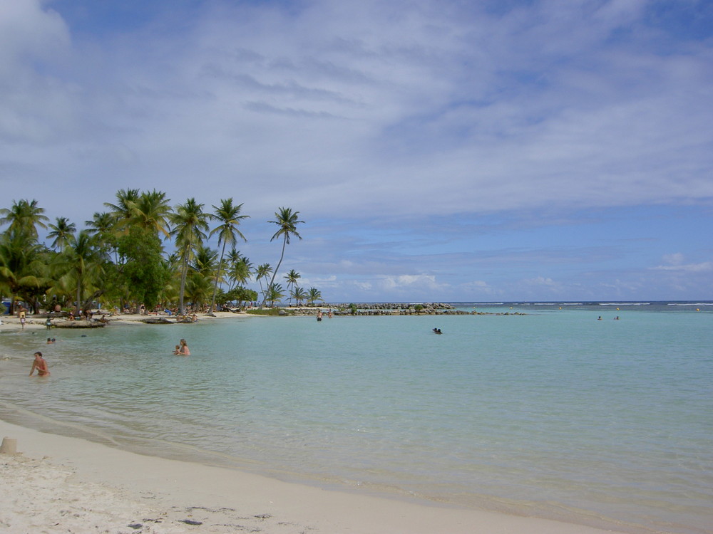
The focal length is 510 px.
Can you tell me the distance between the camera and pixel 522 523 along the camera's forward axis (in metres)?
4.54

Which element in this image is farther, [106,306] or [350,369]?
[106,306]

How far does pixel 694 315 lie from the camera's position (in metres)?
68.9

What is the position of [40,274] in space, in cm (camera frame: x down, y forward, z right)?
(58, 3962, -2444)

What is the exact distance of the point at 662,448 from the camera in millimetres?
7105

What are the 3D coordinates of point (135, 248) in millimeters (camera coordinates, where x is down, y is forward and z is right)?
(-1386, 37531, -16190)

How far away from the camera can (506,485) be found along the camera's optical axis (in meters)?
5.69

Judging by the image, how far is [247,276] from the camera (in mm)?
72500

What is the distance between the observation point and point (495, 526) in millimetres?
4441

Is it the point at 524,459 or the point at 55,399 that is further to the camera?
the point at 55,399

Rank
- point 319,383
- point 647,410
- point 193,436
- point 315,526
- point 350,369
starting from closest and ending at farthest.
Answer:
point 315,526
point 193,436
point 647,410
point 319,383
point 350,369

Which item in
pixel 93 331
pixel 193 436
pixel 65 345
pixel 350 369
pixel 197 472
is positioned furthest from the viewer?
pixel 93 331

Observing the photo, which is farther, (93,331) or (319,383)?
(93,331)

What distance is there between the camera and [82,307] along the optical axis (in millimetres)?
41188

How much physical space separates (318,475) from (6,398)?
8381 mm

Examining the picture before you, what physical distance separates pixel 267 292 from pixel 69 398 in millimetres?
69072

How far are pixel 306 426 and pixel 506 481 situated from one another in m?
3.63

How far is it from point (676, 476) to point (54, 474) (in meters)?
6.89

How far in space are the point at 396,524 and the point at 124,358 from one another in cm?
1669

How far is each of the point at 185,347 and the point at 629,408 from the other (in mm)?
15432

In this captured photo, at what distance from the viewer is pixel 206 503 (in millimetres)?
4664

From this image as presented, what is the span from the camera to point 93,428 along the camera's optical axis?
820 cm

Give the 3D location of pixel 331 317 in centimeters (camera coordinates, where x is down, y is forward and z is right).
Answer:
(651, 6625, -319)
